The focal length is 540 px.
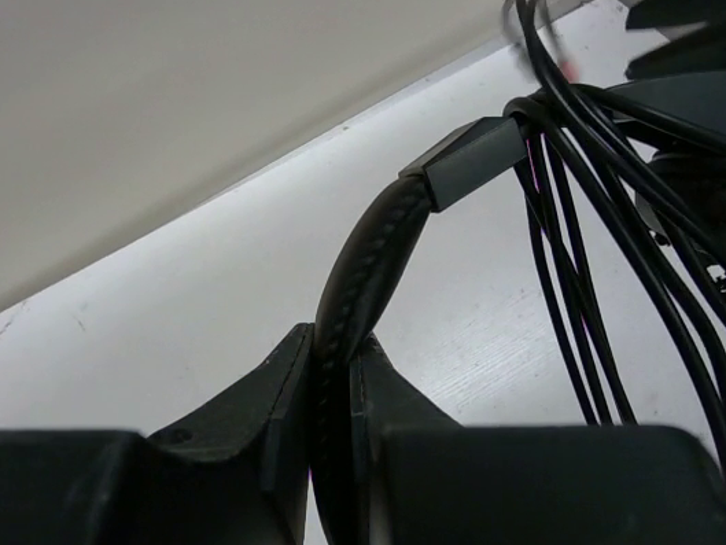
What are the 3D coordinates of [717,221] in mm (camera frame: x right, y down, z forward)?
(84, -12, 126)

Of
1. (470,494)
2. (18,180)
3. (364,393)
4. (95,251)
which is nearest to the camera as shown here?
(470,494)

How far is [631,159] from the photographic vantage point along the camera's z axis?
121 mm

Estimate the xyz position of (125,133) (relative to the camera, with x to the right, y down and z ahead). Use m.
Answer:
(-0.232, -0.135, 0.523)

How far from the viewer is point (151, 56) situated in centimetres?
47.6

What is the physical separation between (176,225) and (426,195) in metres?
0.56

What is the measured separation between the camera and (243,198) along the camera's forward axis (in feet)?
2.08

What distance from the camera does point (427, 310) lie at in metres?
0.56

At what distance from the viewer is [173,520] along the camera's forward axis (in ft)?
0.14

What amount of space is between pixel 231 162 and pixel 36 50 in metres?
0.25

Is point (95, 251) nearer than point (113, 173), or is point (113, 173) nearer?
point (113, 173)

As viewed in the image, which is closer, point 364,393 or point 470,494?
point 470,494

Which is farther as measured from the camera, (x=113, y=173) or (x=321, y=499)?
(x=113, y=173)

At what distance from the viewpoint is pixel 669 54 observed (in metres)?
0.21

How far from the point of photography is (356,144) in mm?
658

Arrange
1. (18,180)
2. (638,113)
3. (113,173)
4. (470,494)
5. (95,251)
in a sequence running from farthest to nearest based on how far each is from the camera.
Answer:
(95,251) > (113,173) > (18,180) > (638,113) > (470,494)

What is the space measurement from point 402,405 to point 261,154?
0.60 metres

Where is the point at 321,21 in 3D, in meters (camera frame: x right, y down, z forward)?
(-0.043, -0.259, 0.554)

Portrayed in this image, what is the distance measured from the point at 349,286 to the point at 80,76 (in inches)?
17.56

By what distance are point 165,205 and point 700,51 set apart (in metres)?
0.55

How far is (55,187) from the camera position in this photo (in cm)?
52.2

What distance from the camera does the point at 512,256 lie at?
0.58 meters

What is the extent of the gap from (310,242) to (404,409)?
524mm
